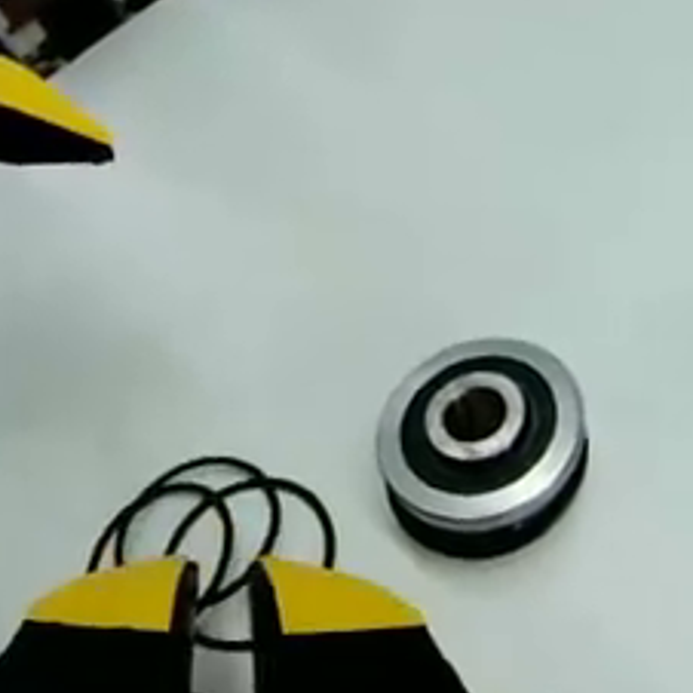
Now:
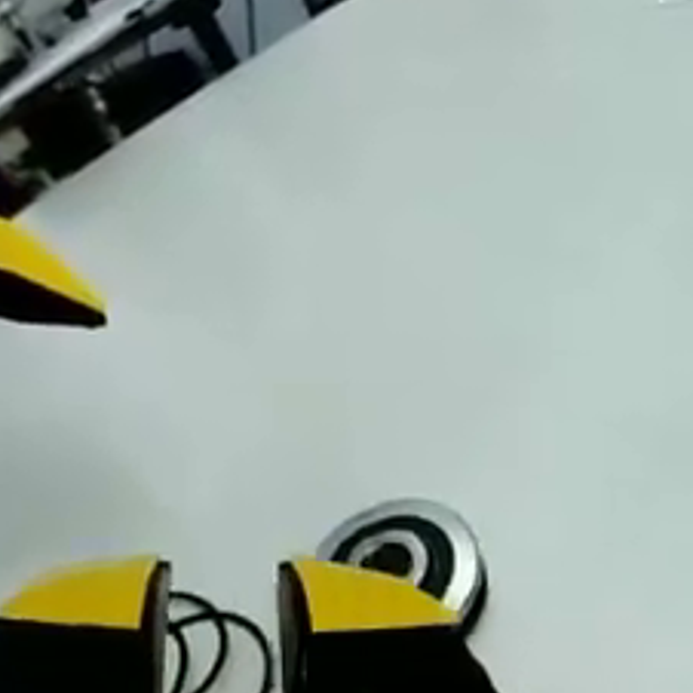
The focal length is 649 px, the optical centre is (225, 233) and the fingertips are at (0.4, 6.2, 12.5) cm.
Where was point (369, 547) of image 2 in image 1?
[453, 392]
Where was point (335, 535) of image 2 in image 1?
[407, 384]
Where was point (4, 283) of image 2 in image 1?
[1, 121]
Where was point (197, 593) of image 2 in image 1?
[242, 458]
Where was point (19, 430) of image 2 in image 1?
[30, 290]
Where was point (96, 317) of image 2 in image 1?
[103, 151]
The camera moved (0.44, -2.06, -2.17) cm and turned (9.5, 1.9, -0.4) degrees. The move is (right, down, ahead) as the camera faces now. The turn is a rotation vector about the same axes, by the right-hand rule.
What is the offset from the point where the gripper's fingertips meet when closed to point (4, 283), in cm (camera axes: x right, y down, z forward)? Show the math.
Match in image 1: (1, 121)
Lens distortion: too large to triangulate
Depth by eye ≈ 19.1 cm
Right of the camera ≈ -6.8 cm
Down from the camera ≈ 1.5 cm
From the fingertips = (right, down, depth) - fingertips = (-6.8, 1.5, 19.1) - (0.4, 6.2, 12.5) = (-7.2, -4.7, 6.6) cm
Would closing now pinch that exact spot? no
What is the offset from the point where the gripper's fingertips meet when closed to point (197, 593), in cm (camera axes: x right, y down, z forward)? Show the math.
Match in image 1: (242, 458)
Lens distortion: too large to triangulate
Depth by eye ≈ 16.9 cm
Right of the camera ≈ -0.8 cm
Down from the camera ≈ 10.5 cm
From the fingertips = (right, down, depth) - fingertips = (-0.8, 10.5, 16.9) - (0.4, 6.2, 12.5) = (-1.2, 4.3, 4.4) cm
Would closing now pinch that exact spot? no
